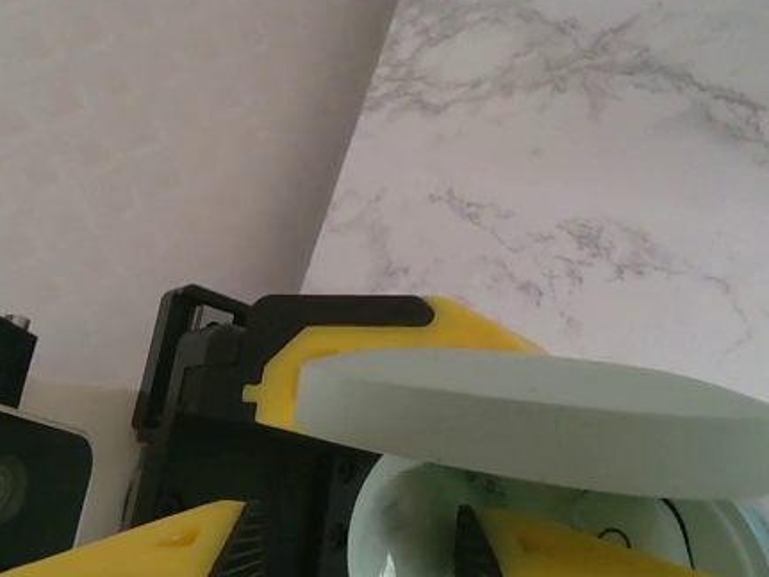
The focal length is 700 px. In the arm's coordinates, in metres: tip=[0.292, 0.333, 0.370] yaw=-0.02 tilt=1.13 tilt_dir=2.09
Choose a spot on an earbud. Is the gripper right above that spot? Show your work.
Earbud: at (413, 563)
Going straight down, the gripper lands at: (425, 531)
Offset right in the picture ≈ -0.003 m
Offset up in the picture ≈ -0.005 m
Picture right, in the arm's axes = (cos(yaw), sin(yaw)) = (cos(-0.02), sin(-0.02)) = (1.000, -0.020)
Picture up, in the arm's axes = (-sin(yaw), cos(yaw)) = (0.020, 1.000)
Move = offset right · picture right + offset up · picture up = -0.003 · (1.000, -0.020) + (-0.005) · (0.020, 1.000) = (-0.003, -0.005) m
Goal = tip + move = (0.292, 0.333) + (-0.003, -0.005) = (0.289, 0.328) m
Length of the move = √((-0.003)² + (-0.005)²) = 0.006 m
Lined up (within 0.02 m)? 0.006 < 0.02, so yes
